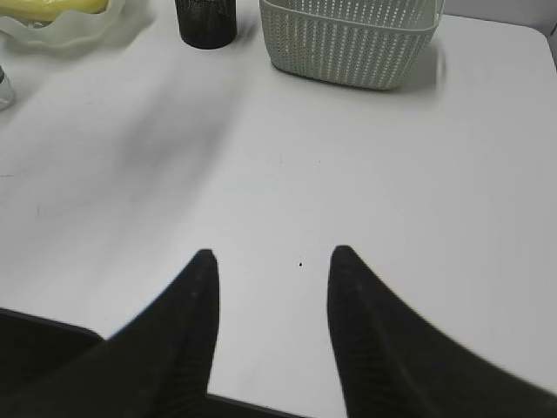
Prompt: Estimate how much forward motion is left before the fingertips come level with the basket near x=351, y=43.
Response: 0.379 metres.

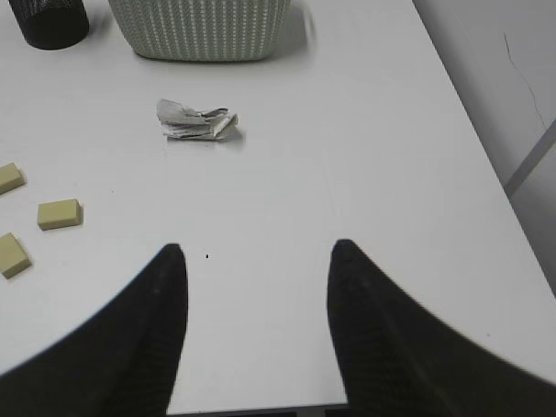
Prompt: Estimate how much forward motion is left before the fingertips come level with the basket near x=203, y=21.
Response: 0.392 metres.

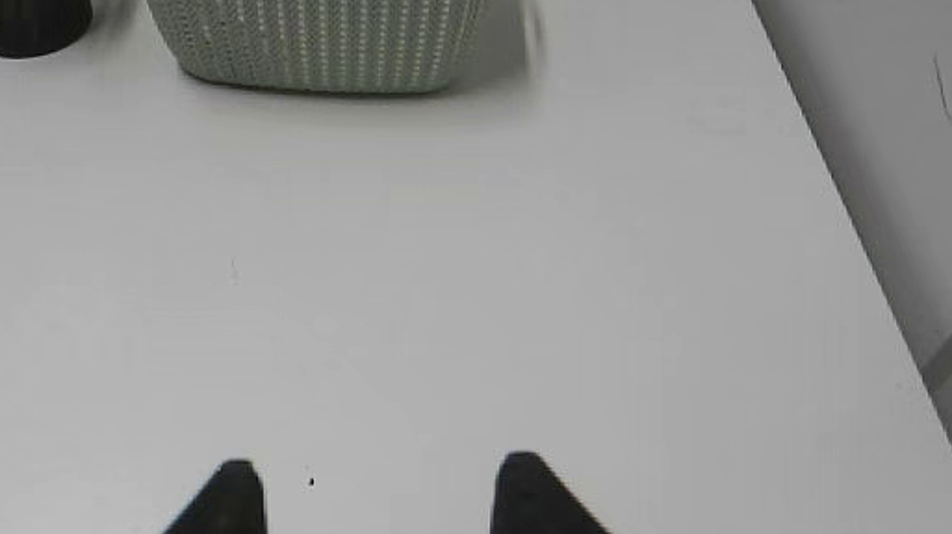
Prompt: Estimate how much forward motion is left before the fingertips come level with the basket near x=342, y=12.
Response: 0.394 metres.

